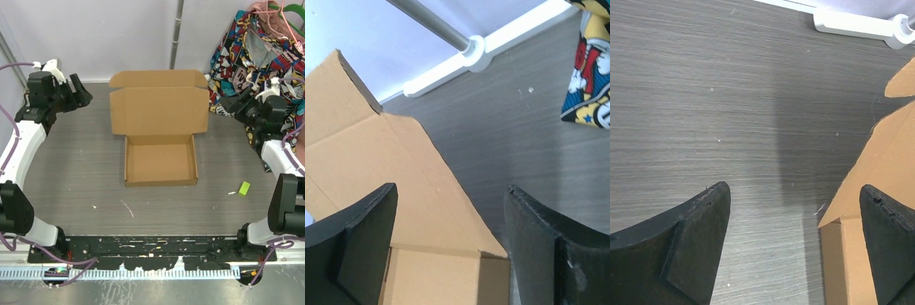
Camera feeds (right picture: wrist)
**Say the depth of the table seen at (655, 95).
Options: 372 mm | 546 mm | 172 mm | 253 mm**
372 mm

**So how far away from us is the surface at (768, 187) in this picture?
Options: 388 mm | 645 mm**
388 mm

**Tell me how far it is between the table seen at (655, 95) and the surface at (691, 99).
Options: 73 mm | 124 mm | 43 mm | 209 mm**
43 mm

